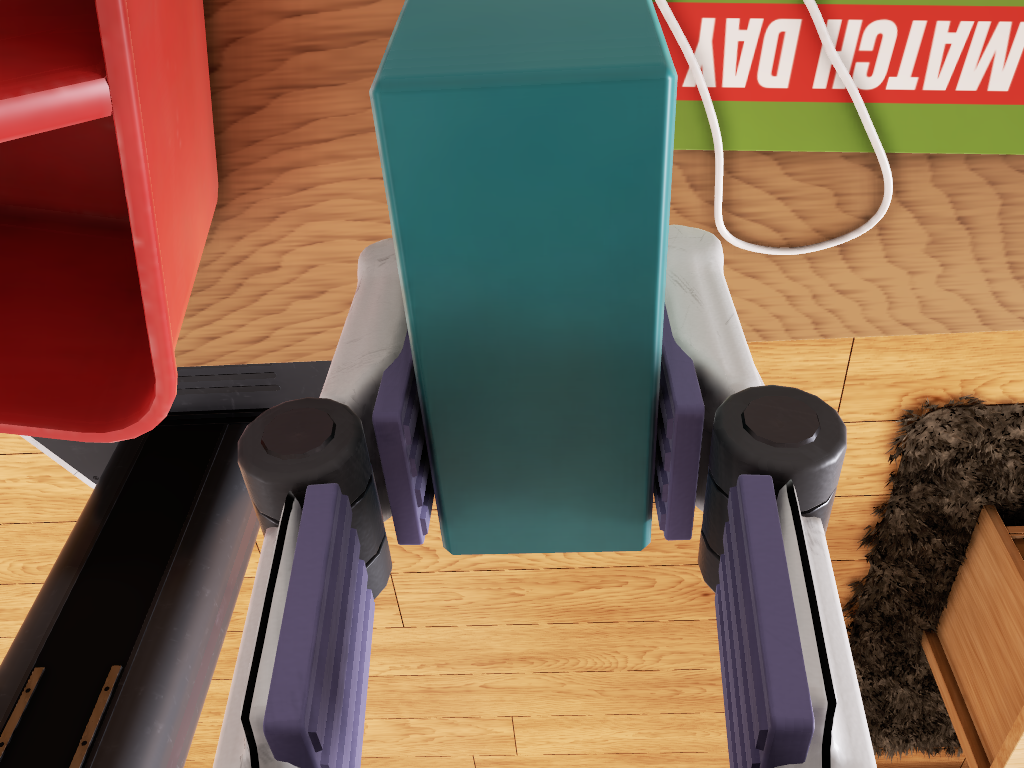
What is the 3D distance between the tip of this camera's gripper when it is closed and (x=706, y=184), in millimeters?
260

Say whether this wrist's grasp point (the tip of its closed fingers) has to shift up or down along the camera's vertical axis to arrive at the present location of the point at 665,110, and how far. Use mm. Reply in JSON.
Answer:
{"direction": "up", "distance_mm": 21}

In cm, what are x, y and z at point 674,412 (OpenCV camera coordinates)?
(1.9, 0.3, 10.6)

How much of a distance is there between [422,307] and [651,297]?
0.084ft

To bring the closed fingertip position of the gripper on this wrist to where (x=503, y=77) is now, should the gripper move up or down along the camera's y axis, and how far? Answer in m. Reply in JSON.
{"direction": "up", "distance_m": 0.024}

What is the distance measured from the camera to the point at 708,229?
385 mm

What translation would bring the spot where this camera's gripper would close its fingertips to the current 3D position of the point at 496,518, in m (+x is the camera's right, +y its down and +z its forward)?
(-0.007, 0.024, -0.014)

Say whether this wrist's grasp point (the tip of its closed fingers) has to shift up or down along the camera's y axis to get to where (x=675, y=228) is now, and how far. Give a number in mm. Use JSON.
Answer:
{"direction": "up", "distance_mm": 18}

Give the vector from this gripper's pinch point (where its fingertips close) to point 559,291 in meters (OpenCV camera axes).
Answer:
(0.001, -0.005, -0.038)

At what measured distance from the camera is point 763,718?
7.6 cm

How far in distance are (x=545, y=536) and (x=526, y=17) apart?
67 millimetres

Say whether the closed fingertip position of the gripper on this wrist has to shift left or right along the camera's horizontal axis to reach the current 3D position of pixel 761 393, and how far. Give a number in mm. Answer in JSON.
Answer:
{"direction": "right", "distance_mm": 25}

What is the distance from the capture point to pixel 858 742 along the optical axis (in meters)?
0.079

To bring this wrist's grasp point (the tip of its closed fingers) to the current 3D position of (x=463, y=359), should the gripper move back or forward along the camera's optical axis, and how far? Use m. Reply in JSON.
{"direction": "back", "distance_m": 0.031}

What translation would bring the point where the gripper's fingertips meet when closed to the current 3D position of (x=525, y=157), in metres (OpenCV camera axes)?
(-0.003, -0.017, -0.047)

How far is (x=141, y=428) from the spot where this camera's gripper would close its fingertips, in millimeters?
217

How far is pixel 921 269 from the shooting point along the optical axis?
0.396 metres

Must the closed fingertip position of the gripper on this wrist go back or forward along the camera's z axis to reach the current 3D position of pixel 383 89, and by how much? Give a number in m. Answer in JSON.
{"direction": "back", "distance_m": 0.051}

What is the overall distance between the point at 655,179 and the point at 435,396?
0.038m

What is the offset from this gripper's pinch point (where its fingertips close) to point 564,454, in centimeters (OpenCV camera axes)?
(0.2, 1.5, -2.2)
